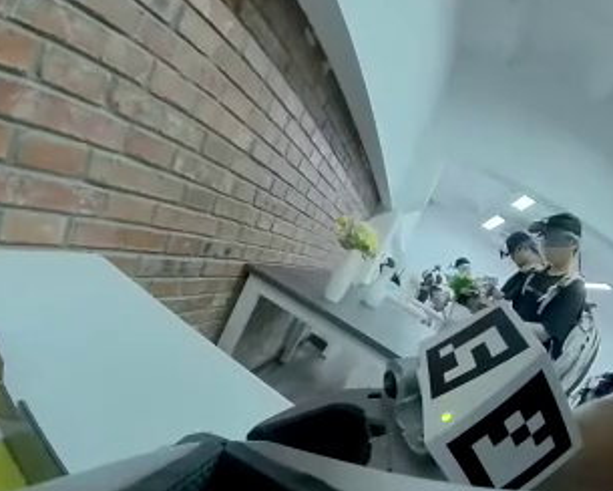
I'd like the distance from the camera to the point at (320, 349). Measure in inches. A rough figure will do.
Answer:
104 in.
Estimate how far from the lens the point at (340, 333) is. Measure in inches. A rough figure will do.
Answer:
Somewhere near 35 in.
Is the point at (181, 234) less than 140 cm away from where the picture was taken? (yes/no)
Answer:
yes
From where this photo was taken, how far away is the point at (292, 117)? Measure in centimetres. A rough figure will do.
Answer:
It's roughly 90 cm from the lens.
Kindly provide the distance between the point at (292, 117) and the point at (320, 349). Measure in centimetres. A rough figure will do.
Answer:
About 218 cm.
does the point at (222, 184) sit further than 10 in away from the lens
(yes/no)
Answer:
yes
